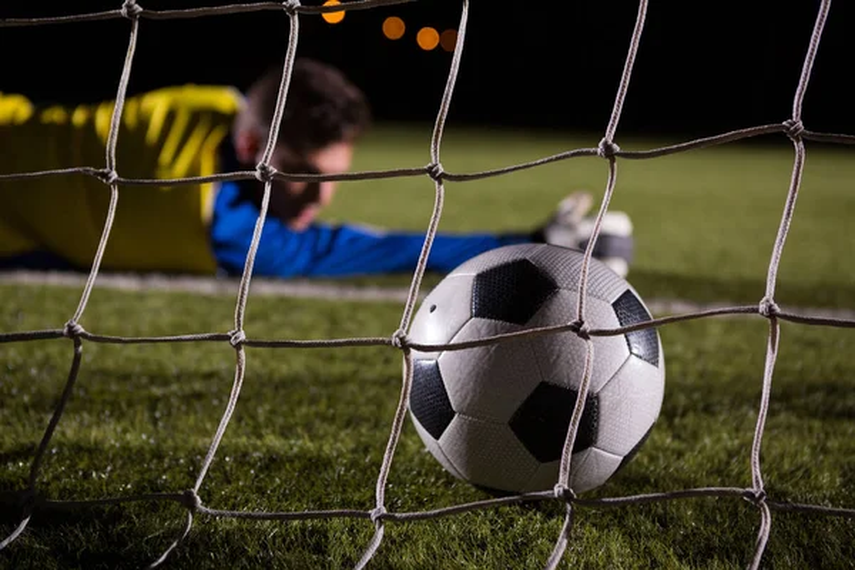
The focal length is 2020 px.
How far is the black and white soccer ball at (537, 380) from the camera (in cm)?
161.5
